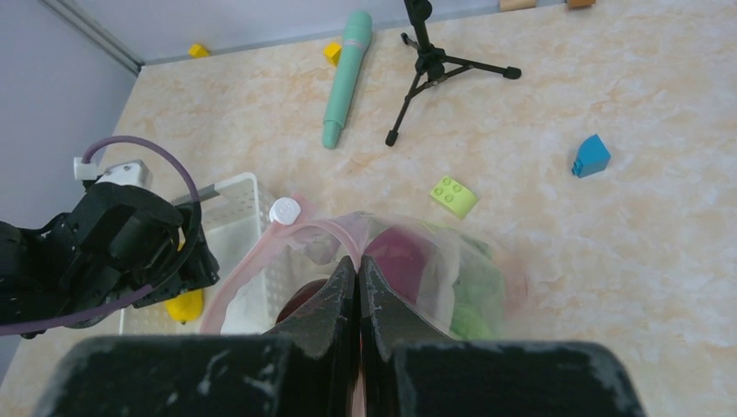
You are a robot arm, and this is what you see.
**Question:** Let me know the depth of point (52, 297). Roughly is fine. Answer in a sentence.
**Answer:** The camera sees point (52, 297) at a depth of 28 centimeters.

**Question:** Length of the straight line joining point (52, 297) and point (520, 215)? Roughly is fine. Answer in a sentence.
**Answer:** From point (52, 297) to point (520, 215) it is 45 centimeters.

**Question:** Which is the closer of the two, point (275, 183) or point (29, 36)? Answer in a sentence.
**Answer:** Of point (275, 183) and point (29, 36), the one in front from the camera's view is point (275, 183).

**Question:** Is point (665, 283) out past 26 centimeters from the camera?
**Answer:** yes

**Question:** What distance separates point (520, 215) from the camera? Roughly is fine. Answer in a sentence.
**Answer:** Point (520, 215) lies at roughly 44 centimeters from the camera.

**Question:** Measure how far point (29, 36) and point (275, 183) are from each other. Roughly is fine. Answer in a sentence.
**Answer:** From point (29, 36) to point (275, 183) it is 56 centimeters.

**Question:** Estimate how far point (151, 71) lies from point (29, 86) in the physical scene. Roughly is fine. Answer in a sentence.
**Answer:** From point (29, 86) to point (151, 71) it is 21 centimeters.

**Question:** Estimate the camera's range to point (29, 86). Roughly is fine. Answer in a sentence.
**Answer:** Looking through the camera, point (29, 86) is about 68 centimeters away.

